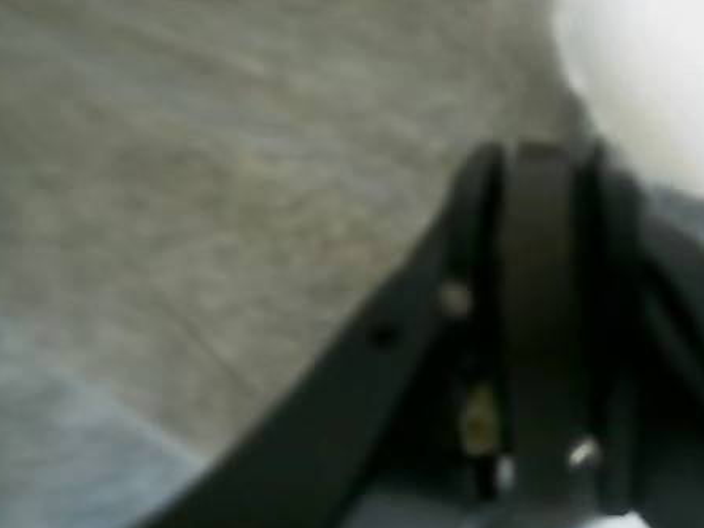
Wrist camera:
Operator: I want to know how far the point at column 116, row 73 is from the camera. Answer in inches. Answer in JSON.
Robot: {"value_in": 7}
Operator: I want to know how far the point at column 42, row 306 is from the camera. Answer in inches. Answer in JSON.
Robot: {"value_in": 7}
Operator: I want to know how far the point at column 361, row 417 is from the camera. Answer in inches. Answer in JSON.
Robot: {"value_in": 3}
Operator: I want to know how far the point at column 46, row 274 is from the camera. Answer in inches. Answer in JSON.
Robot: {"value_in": 7}
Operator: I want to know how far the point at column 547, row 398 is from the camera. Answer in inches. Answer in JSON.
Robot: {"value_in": 4}
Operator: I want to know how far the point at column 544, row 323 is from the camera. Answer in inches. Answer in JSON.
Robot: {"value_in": 4}
